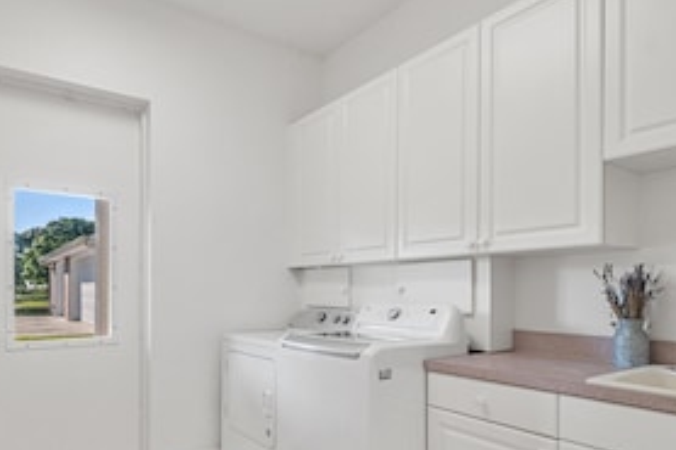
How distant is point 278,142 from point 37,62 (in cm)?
142

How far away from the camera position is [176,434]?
2640mm

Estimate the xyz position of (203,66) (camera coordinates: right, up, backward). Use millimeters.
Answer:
(-835, 893, -3046)

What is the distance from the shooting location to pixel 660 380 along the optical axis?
1802 mm

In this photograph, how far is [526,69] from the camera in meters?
2.14

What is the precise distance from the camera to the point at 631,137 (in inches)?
72.8

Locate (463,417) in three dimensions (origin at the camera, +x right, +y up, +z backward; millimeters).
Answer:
(443, -728, -1834)

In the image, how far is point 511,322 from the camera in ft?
7.77

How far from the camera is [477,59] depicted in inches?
90.8

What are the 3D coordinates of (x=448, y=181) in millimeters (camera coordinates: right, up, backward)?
(458, 161, -2353)

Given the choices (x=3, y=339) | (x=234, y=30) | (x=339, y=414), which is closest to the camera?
(x=339, y=414)

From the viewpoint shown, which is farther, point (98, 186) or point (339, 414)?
point (98, 186)

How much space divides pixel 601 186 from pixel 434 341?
829mm

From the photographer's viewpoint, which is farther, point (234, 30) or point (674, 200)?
point (234, 30)

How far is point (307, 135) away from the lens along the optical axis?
3183mm

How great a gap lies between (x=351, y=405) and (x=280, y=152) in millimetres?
1921

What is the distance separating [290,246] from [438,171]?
1203 mm

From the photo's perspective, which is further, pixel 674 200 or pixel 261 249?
pixel 261 249

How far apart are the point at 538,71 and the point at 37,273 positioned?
2485 millimetres

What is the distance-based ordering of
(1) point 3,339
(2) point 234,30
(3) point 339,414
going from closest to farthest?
(3) point 339,414, (1) point 3,339, (2) point 234,30

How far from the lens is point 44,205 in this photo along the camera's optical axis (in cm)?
252

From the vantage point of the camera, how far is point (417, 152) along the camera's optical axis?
8.21 ft

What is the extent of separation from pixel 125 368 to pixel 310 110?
2.08 m
